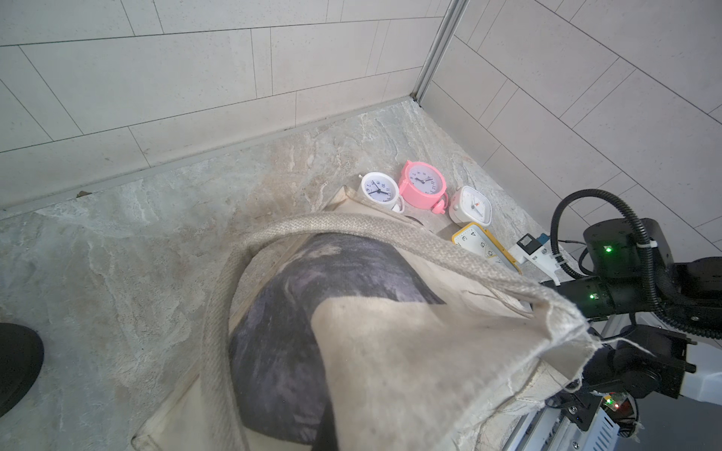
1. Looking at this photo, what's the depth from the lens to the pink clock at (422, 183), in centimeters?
59.0 cm
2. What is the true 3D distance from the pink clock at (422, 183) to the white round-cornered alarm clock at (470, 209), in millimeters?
121 mm
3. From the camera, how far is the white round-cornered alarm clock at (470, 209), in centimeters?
57.7 cm
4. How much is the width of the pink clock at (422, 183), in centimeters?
11.0 cm
